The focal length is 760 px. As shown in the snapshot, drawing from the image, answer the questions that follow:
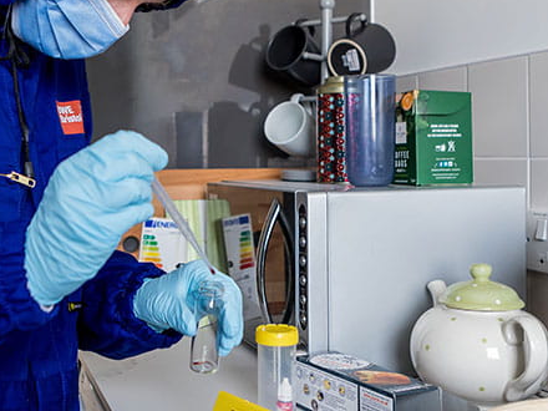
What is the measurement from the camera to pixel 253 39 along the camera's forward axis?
6.02 feet

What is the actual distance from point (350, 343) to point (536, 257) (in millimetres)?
391

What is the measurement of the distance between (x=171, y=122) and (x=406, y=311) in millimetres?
747

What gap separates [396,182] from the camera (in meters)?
1.42

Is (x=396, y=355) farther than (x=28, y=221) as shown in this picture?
Yes

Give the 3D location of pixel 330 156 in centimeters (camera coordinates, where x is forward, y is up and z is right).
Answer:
(148, 10, 10)

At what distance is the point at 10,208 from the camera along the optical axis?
0.80 m

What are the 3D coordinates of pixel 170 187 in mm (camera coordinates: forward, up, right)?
(1721, 41, -238)

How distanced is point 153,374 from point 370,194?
0.48m

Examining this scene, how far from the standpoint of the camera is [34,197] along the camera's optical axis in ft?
2.77

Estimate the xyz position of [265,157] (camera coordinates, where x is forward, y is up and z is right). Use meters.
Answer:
(1.85, 0.12, -0.02)

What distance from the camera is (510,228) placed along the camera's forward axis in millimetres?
1385

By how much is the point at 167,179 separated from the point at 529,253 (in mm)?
758

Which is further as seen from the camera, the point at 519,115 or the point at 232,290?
the point at 519,115

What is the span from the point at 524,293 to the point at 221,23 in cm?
89

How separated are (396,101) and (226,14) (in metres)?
0.57

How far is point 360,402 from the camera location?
1.04 meters

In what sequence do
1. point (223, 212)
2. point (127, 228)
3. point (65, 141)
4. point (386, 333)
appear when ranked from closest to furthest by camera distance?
point (127, 228) < point (65, 141) < point (386, 333) < point (223, 212)

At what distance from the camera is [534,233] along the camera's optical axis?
1418 mm

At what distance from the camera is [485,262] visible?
1.36 metres

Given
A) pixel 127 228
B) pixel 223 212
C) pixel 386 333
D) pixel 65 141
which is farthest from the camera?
pixel 223 212

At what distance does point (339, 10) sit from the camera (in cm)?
190

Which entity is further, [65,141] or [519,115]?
[519,115]
